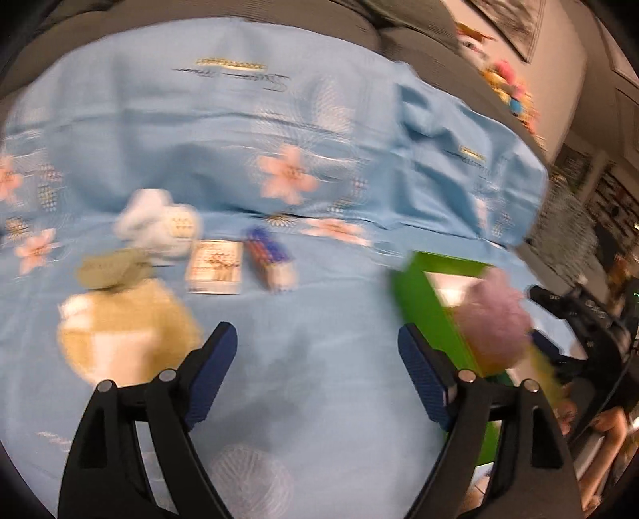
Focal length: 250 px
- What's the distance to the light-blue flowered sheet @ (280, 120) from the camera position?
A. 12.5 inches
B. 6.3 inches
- A.
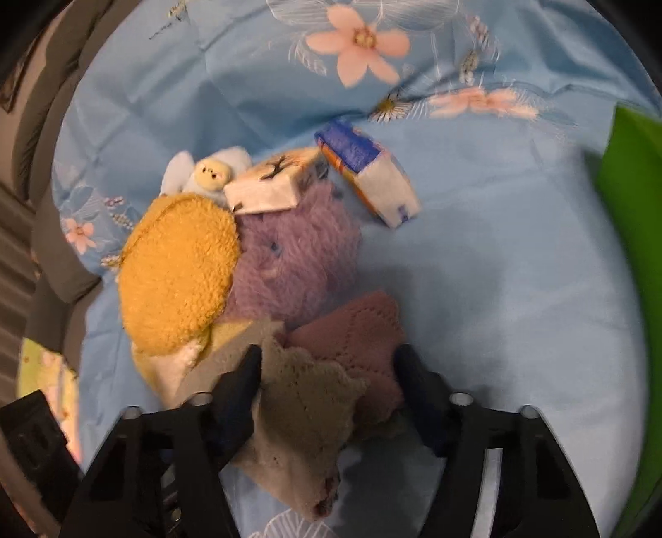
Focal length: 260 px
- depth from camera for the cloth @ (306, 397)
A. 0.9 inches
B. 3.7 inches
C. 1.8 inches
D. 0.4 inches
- B.
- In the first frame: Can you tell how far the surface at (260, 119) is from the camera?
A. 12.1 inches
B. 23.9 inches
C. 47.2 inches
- A.
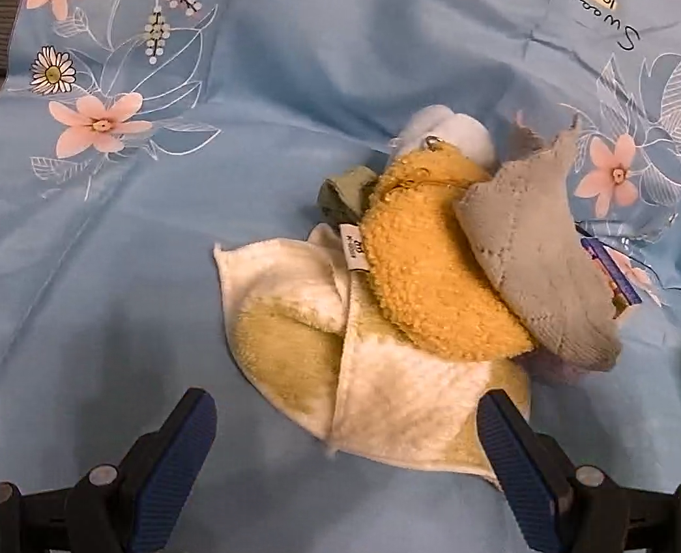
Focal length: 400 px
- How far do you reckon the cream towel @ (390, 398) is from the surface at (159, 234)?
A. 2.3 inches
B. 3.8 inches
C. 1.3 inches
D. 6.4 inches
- D.
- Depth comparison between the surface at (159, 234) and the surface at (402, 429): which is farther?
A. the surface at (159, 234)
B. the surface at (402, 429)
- A.
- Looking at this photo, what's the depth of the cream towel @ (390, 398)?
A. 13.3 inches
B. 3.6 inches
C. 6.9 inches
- C.
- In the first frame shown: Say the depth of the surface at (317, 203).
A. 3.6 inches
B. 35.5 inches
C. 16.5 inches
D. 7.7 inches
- C.
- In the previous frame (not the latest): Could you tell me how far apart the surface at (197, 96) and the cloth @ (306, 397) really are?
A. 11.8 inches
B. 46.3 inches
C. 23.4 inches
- A.
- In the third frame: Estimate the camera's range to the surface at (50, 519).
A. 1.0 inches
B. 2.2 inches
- B.
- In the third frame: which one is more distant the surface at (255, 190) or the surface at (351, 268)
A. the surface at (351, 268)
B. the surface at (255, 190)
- B.
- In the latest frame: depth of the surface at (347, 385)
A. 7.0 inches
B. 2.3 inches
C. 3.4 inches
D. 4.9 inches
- A.
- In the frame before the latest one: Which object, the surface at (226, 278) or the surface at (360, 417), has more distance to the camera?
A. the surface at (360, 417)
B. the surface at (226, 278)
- B.
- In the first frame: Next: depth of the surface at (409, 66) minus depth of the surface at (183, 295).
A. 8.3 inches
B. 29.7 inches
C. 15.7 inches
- A.
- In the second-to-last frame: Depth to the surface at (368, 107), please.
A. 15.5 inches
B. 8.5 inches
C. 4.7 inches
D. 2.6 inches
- B.
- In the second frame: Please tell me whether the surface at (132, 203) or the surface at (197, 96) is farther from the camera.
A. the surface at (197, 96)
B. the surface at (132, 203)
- B.
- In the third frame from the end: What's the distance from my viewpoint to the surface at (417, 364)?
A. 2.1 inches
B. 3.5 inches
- B.
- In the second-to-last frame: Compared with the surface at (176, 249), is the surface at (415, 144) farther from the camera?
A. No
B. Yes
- B.
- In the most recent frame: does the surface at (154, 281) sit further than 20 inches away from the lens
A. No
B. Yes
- A.
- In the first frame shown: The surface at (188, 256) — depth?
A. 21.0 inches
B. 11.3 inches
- B.
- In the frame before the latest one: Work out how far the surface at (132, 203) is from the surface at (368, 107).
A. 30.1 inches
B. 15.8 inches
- B.
